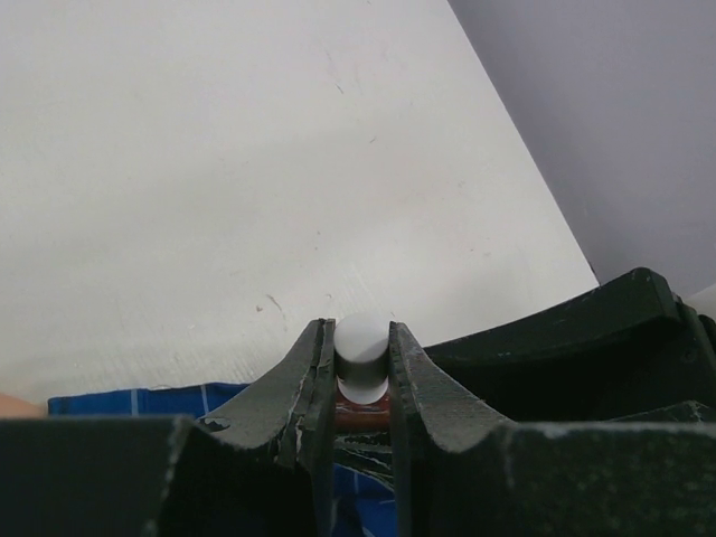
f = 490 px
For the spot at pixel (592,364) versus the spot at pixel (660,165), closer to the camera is the spot at pixel (592,364).
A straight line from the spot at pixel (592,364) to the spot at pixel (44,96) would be 41.8 cm long.
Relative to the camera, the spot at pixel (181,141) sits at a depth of 42.3 cm.
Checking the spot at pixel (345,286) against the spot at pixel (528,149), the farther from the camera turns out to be the spot at pixel (528,149).
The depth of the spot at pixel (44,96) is 37.5 cm.
